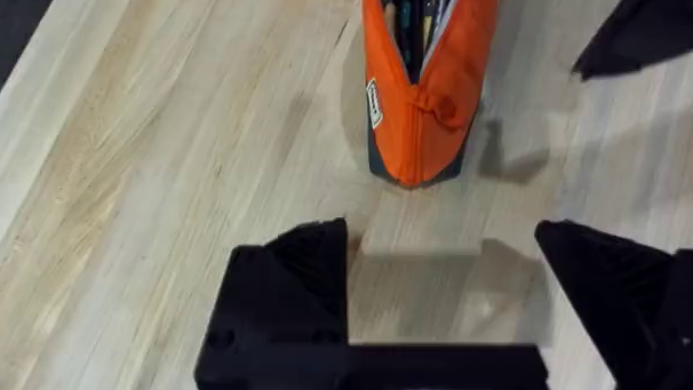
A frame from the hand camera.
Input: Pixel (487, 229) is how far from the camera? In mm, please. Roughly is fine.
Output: Around 344 mm.
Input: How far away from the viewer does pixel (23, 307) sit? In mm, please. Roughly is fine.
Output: Around 375 mm.
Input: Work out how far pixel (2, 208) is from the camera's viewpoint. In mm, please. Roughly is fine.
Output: Around 401 mm.
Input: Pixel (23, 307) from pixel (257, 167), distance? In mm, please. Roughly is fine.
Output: Around 245 mm.
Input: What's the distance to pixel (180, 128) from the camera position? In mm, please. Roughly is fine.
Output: Around 398 mm.
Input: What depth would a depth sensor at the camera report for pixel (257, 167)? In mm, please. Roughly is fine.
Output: Around 380 mm.
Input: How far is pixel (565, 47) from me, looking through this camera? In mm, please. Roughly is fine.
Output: Around 372 mm.
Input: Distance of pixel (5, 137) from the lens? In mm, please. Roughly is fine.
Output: Around 419 mm.
